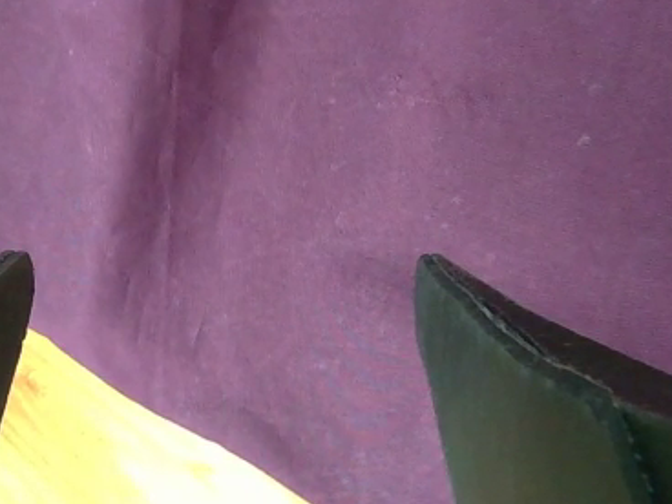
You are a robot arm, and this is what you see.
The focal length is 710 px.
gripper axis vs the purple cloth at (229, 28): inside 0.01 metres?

no

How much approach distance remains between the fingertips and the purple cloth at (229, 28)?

Still 112 millimetres.

